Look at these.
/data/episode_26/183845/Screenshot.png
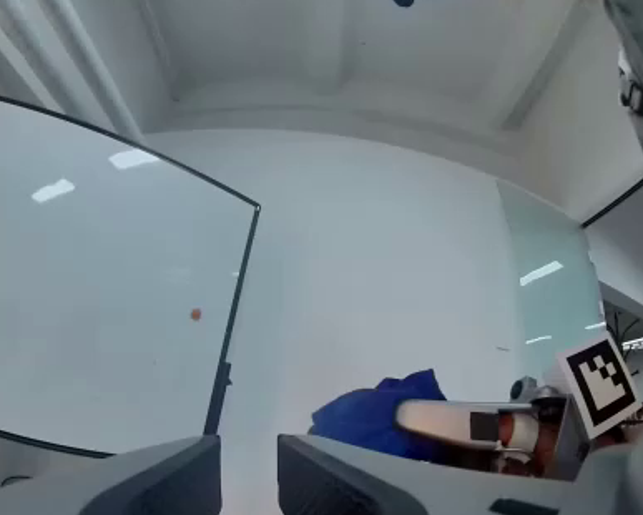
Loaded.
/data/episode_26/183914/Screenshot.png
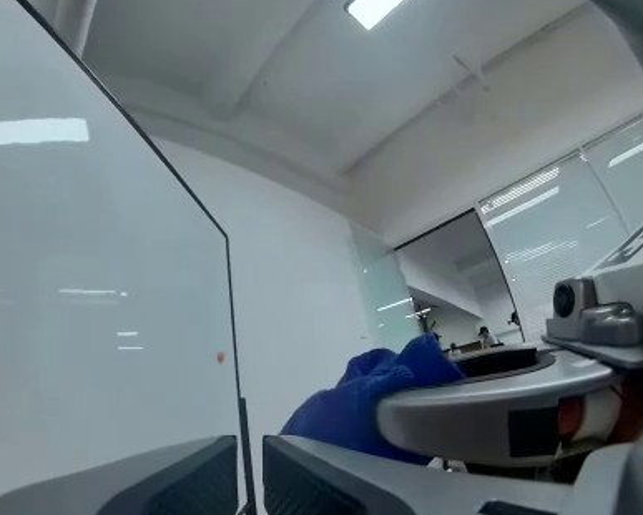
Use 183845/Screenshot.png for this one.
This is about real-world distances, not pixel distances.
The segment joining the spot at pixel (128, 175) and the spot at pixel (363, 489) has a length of 86.0 centimetres.
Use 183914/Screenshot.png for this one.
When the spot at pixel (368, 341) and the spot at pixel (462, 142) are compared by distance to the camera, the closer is the spot at pixel (368, 341).
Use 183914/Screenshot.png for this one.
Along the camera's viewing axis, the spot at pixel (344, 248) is 200.4 centimetres out.
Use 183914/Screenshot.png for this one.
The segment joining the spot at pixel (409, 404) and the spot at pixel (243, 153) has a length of 213.2 centimetres.
